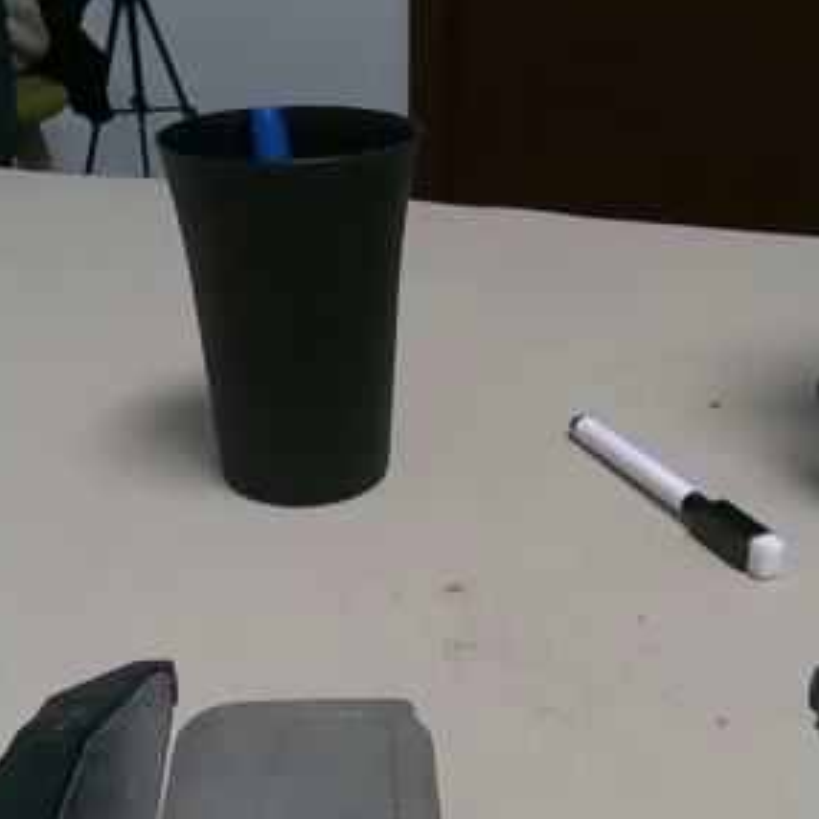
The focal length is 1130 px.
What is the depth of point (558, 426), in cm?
43.2
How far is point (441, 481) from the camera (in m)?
0.395
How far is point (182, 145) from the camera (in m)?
0.352
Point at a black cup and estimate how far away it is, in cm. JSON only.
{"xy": [297, 297], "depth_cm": 33.5}
